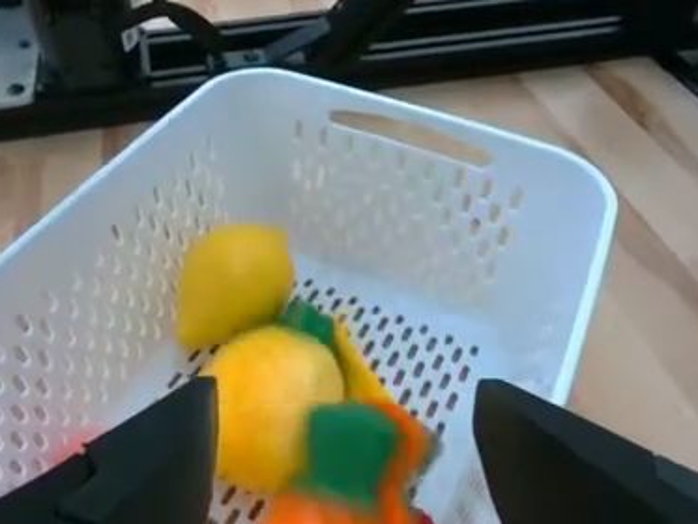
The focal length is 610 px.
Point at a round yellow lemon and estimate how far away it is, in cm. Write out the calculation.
Position in the image: (234, 283)
Endpoints: (178, 286), (292, 286)
Size in the image = 292 - 178 = 114 px
Real size ≈ 4.4 cm
Distance = focal length * real size / size in the image = 610 * 4.4 / 114 = 23.5 cm
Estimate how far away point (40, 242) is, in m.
0.18
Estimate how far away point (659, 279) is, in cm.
27.6
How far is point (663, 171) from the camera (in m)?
0.33
